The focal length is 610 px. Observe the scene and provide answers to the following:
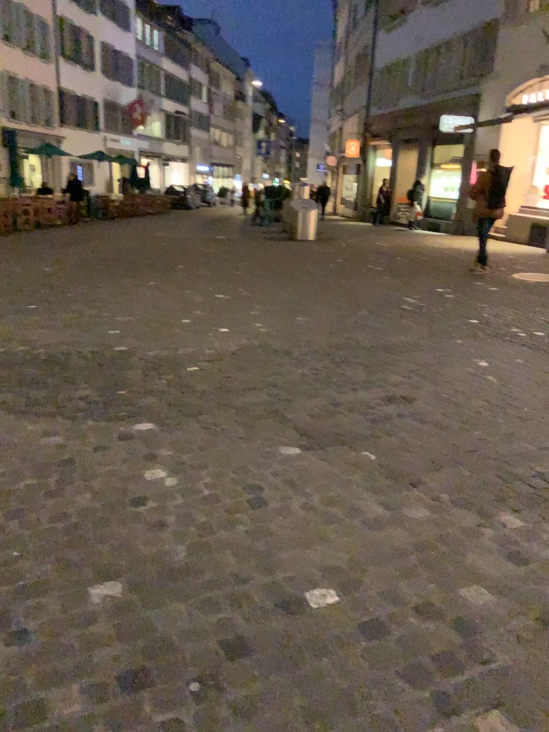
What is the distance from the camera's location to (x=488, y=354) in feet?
15.0

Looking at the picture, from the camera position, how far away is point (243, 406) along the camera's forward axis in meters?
3.50

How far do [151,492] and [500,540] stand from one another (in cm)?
138

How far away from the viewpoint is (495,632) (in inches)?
70.3

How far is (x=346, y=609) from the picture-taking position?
1.87 m

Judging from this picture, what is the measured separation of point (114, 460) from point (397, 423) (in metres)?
1.48

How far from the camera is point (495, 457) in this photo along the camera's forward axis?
9.51 feet

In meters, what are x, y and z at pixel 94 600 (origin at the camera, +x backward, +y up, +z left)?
(-1.89, -0.75, 0.56)

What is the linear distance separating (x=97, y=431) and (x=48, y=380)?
0.99 m

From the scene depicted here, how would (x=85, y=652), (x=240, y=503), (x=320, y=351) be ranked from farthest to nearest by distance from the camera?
(x=320, y=351) → (x=240, y=503) → (x=85, y=652)

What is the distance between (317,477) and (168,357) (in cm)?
204

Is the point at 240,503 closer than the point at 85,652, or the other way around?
the point at 85,652

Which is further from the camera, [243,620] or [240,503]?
[240,503]

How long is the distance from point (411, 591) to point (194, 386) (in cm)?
217

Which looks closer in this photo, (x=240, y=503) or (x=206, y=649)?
(x=206, y=649)

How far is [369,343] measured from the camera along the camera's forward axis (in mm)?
4809

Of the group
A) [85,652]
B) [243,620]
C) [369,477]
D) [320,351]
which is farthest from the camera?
[320,351]

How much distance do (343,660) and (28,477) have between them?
165cm

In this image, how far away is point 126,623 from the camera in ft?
5.91

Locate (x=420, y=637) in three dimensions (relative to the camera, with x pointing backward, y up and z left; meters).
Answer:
(-1.76, -0.81, -0.42)

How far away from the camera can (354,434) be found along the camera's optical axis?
10.2 ft

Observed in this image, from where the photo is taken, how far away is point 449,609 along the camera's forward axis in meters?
1.87

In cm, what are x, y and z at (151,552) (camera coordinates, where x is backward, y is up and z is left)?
(-214, -68, 43)
